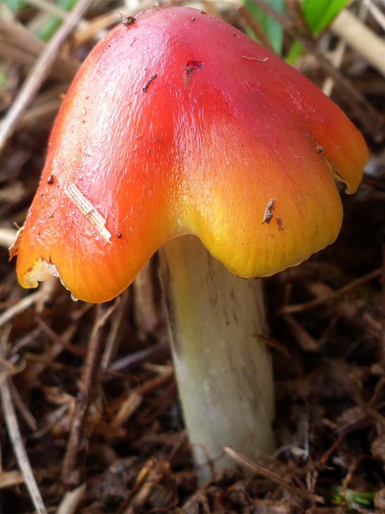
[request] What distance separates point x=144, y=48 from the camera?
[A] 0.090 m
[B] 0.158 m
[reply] A
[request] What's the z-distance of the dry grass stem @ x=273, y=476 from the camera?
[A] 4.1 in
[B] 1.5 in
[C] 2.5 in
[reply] A
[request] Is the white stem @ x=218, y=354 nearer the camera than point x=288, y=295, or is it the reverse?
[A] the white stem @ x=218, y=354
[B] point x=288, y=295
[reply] A
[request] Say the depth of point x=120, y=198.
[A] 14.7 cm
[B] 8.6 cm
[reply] B
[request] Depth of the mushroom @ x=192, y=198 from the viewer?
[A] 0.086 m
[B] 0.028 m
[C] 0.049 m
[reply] A
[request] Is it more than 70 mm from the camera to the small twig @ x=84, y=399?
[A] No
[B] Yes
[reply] B
